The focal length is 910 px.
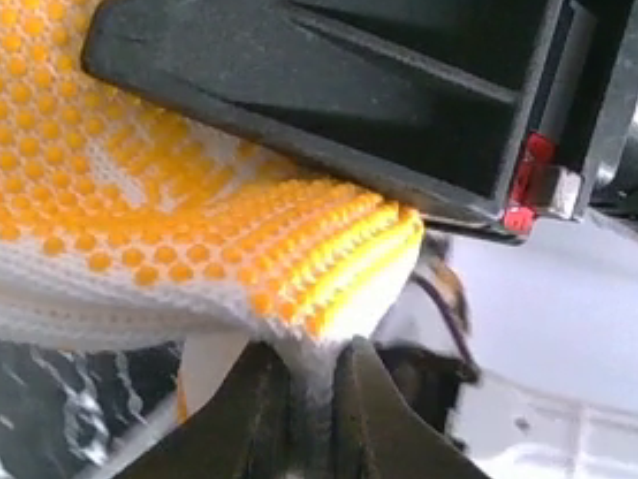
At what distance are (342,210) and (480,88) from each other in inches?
1.52

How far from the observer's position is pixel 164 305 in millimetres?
136

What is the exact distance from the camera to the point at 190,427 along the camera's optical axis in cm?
9.9

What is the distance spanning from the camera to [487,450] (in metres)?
0.50

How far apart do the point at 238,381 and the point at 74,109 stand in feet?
0.20

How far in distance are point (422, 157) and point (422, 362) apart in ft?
1.24

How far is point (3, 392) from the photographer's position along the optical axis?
16.83 inches

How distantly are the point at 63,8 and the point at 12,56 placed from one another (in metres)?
0.01

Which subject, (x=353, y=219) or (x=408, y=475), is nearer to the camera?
(x=408, y=475)

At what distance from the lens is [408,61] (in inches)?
6.61

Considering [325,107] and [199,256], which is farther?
[325,107]

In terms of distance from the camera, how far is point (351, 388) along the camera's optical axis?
0.11 metres

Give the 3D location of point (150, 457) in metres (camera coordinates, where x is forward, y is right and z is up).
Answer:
(0.090, -0.017, -0.022)

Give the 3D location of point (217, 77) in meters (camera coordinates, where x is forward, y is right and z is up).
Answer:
(0.153, -0.017, 0.027)

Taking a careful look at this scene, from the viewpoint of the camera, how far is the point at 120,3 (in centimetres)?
14.3

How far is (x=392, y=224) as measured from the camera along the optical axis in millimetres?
167

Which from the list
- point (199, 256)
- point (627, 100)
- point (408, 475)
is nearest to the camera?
point (408, 475)

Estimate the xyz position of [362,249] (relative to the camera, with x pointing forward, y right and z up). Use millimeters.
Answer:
(154, 7, -2)

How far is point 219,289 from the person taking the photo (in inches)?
5.24

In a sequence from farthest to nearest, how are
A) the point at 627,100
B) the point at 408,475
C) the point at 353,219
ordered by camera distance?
the point at 627,100
the point at 353,219
the point at 408,475

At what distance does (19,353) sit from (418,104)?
1.047 feet

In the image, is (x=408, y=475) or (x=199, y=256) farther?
(x=199, y=256)

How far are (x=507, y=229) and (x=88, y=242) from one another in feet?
0.28
